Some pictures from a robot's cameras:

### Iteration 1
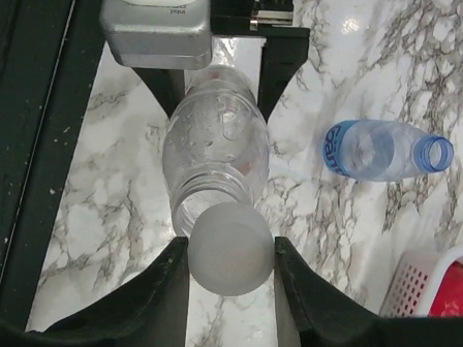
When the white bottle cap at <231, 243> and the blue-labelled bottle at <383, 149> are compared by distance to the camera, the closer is the white bottle cap.

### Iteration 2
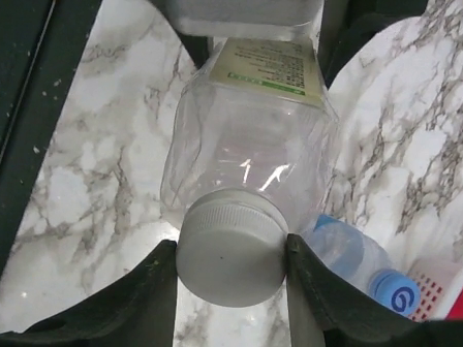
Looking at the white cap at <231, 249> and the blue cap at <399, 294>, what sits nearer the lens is the white cap.
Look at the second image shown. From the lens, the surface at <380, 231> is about 17.9 inches away.
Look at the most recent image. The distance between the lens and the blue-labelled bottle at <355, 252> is 12.7 inches.
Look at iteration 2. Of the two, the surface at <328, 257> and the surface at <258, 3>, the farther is the surface at <328, 257>.
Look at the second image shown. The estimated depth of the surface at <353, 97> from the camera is 16.5 inches.
